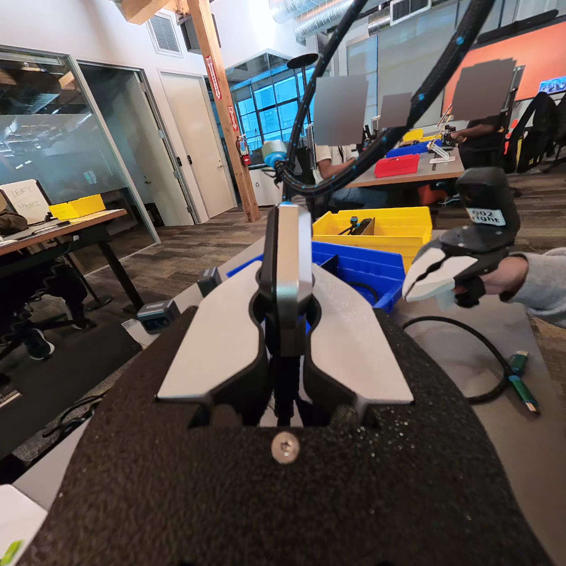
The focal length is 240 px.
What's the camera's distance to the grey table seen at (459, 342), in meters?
Maybe 0.37 m.
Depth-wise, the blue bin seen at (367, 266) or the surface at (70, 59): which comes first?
The blue bin seen at (367, 266) is nearer the lens.
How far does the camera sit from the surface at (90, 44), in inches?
119 in or so.
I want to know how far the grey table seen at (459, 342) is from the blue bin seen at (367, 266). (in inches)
My estimate is 8 in.
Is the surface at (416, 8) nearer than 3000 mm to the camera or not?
no
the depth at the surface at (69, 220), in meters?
About 1.55 m from the camera.
